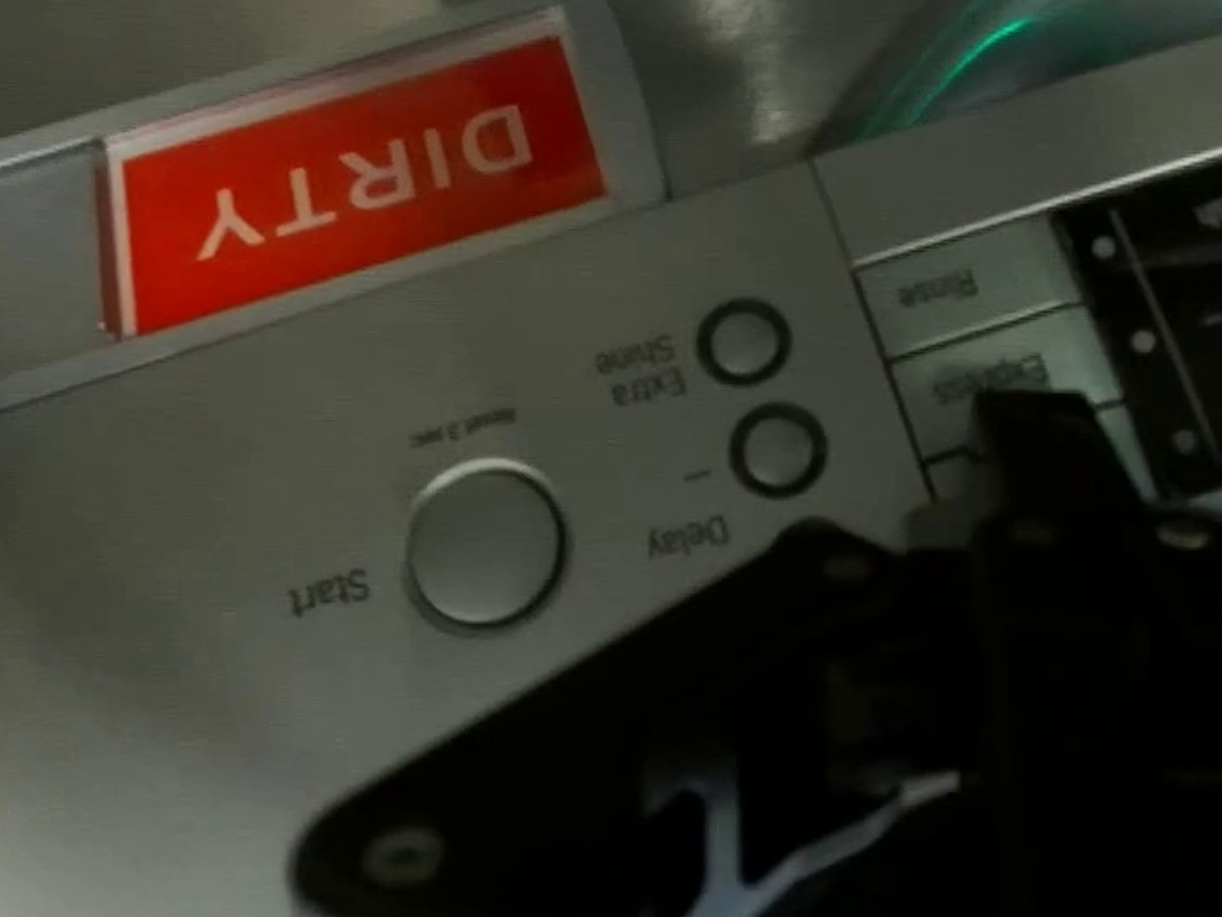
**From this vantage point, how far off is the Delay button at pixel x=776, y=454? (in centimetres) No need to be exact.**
18 centimetres

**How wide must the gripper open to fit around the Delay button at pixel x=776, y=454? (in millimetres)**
13 millimetres

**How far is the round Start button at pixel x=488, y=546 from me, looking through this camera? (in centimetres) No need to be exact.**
18 centimetres

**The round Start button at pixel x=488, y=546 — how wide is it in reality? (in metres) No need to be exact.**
0.02 metres

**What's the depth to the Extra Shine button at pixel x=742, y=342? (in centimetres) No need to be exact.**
18 centimetres

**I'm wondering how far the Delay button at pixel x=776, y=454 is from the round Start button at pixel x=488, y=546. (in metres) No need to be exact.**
0.04 metres

